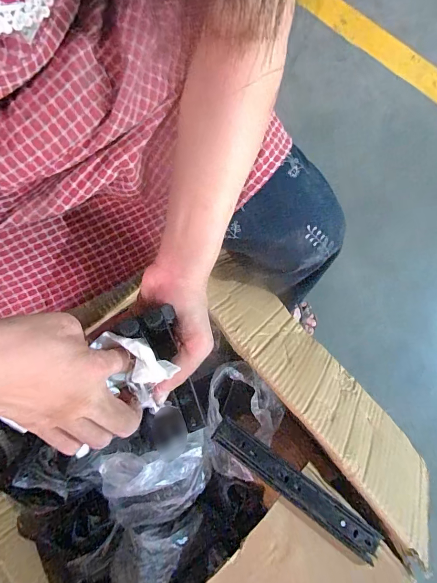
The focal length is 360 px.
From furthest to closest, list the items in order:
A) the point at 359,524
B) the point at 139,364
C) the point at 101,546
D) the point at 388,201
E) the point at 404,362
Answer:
the point at 388,201
the point at 404,362
the point at 101,546
the point at 359,524
the point at 139,364

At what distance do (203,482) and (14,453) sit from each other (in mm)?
263

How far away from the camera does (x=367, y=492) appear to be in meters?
0.429

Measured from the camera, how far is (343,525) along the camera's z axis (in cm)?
41.4

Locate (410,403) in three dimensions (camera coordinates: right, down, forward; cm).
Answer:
(48.4, 28.3, 89.7)

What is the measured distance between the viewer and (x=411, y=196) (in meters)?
1.059

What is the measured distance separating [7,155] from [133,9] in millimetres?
150

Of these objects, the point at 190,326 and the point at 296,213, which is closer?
the point at 190,326

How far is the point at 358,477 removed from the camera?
16.93 inches

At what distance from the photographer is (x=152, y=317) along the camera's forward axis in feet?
1.103

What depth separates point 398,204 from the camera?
1.059 metres

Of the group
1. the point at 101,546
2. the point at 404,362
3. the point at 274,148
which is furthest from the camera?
the point at 404,362

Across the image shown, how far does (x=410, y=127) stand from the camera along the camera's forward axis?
107.5cm

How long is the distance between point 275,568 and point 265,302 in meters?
0.335

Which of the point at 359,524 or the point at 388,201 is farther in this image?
the point at 388,201

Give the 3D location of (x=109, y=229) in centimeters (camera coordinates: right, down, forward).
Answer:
(-12.3, -7.0, 40.1)

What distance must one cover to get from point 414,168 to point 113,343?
43.14 inches

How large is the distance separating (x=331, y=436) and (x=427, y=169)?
3.154 ft

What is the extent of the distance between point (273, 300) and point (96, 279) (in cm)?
28.7

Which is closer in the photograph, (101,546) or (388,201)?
(101,546)

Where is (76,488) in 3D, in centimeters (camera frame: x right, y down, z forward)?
(-19.3, 26.8, 48.3)

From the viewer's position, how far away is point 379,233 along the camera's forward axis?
1.035m

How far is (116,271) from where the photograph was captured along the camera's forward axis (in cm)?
40.4
